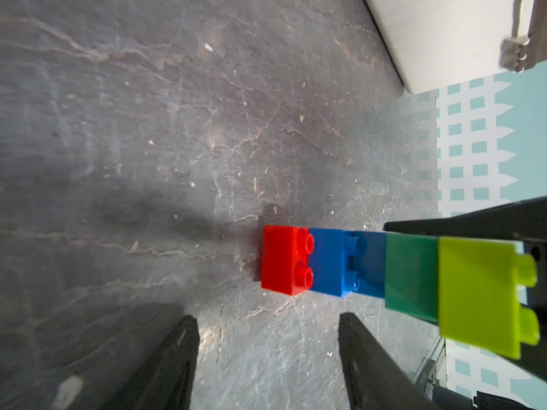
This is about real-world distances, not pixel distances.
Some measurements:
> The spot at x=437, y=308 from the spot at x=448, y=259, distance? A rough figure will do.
Close to 2 centimeters.
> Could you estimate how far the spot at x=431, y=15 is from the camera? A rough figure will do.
26 centimeters from the camera.
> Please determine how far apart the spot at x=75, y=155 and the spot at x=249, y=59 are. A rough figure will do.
About 10 centimeters.
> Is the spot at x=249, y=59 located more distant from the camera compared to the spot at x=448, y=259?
Yes
